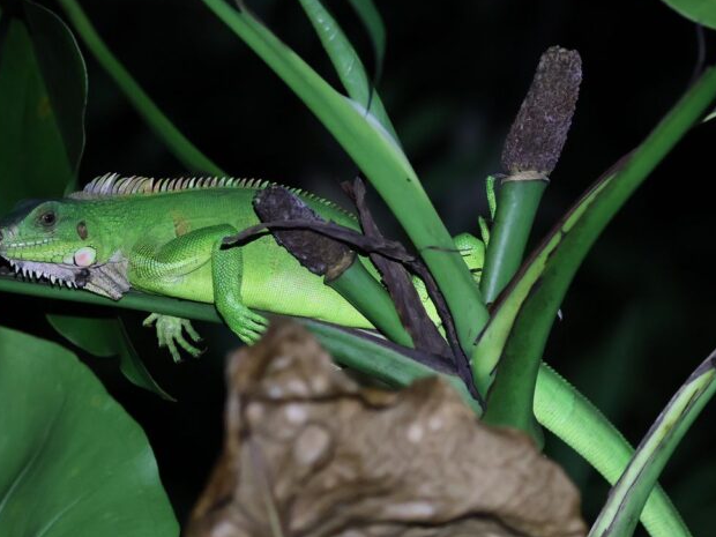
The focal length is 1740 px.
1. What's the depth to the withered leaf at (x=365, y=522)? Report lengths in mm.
916
